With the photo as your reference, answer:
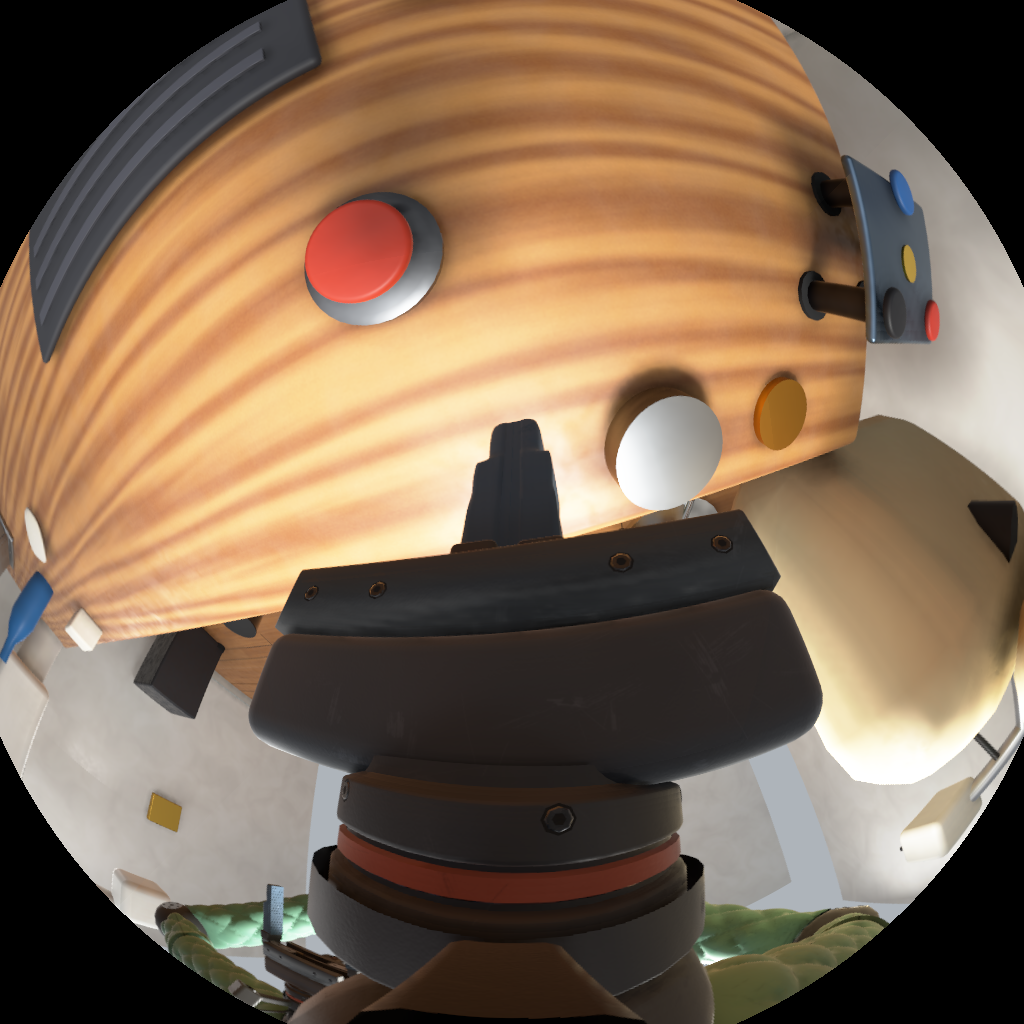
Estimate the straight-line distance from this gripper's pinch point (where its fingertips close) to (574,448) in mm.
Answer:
124

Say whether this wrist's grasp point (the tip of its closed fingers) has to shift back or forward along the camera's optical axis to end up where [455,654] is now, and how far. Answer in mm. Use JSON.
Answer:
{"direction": "back", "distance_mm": 97}

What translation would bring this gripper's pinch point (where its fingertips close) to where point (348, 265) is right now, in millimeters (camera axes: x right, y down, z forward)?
(-94, -105, -12)

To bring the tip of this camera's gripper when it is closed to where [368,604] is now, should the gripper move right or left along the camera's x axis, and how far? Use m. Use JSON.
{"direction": "left", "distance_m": 0.033}

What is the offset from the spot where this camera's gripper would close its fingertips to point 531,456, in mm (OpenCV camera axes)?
(4, 13, -33)

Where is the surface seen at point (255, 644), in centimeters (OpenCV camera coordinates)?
(-189.1, 97.7, 184.4)

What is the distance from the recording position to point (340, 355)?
202mm

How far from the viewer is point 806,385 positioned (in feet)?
0.782

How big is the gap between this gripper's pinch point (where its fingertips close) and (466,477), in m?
0.125

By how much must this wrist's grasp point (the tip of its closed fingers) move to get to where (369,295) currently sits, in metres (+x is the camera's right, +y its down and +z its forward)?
(-0.083, -0.089, 0.001)

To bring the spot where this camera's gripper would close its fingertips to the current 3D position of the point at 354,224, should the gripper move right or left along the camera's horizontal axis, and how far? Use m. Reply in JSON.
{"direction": "left", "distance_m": 0.090}

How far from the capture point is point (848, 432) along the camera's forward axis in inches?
10.72

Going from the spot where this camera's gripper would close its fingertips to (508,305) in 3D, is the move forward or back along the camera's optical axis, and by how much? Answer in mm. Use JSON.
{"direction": "forward", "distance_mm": 49}

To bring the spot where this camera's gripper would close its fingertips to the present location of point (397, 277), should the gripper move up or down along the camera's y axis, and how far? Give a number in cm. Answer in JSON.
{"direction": "up", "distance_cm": 9.8}

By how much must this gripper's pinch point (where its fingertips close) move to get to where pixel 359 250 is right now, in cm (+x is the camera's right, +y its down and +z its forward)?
(-8.8, -11.2, -1.6)

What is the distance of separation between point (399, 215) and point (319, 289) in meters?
0.062

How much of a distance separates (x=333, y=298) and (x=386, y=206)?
0.062 metres

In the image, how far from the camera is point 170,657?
52.17 inches

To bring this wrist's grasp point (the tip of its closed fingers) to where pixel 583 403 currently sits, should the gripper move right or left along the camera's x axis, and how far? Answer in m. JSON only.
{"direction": "right", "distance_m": 0.051}

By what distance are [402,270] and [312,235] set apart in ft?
0.207
